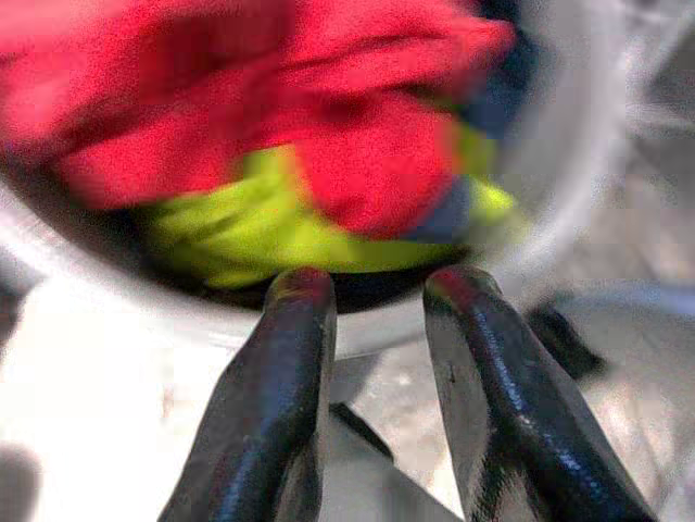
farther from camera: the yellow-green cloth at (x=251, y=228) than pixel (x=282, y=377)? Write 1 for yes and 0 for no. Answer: 1
